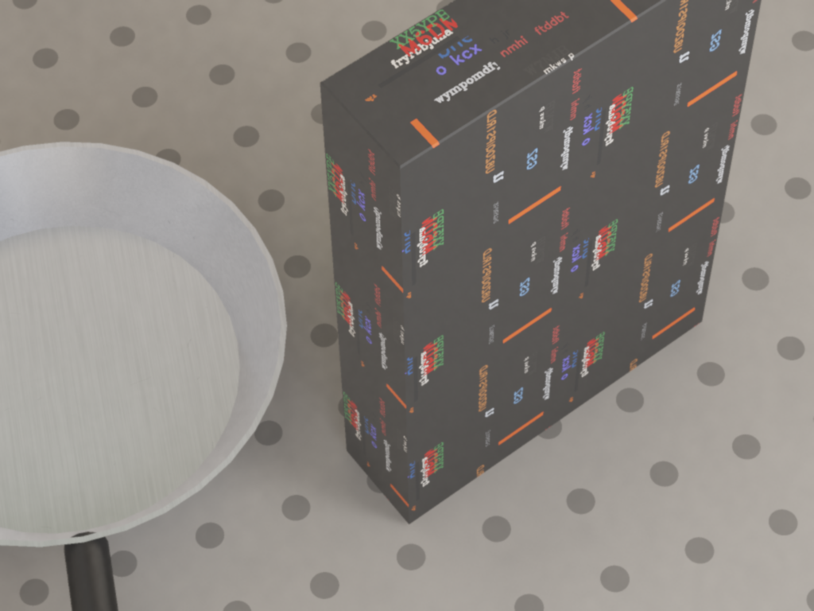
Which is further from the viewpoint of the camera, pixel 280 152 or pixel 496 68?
pixel 280 152

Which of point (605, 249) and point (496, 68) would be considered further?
point (605, 249)

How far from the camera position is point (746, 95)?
4.375 ft

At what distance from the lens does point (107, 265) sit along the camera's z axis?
4.183 ft

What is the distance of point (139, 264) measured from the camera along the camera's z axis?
127.5 centimetres

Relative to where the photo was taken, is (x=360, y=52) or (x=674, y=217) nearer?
(x=674, y=217)

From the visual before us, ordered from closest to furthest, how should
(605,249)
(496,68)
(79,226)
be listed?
(496,68) → (605,249) → (79,226)

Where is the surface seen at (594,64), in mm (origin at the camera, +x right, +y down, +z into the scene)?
(77, -99, 967)

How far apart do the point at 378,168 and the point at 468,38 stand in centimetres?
6.6

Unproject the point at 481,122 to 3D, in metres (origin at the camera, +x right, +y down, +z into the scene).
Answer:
(0.030, -0.073, 0.941)

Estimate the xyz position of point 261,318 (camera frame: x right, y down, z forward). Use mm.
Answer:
(-76, 7, 1227)

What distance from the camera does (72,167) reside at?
4.172ft

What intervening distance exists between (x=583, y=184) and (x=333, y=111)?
0.142 m

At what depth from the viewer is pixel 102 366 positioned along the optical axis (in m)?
1.242

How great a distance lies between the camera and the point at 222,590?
1179 mm

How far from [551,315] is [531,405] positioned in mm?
79

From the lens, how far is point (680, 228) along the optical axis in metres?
1.147

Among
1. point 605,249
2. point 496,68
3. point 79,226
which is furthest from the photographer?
point 79,226

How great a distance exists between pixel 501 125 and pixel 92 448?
36.2cm

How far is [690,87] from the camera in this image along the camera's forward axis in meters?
1.041

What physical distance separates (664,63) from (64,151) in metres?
0.393

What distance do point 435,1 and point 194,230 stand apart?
0.710 ft

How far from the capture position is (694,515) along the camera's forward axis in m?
1.197
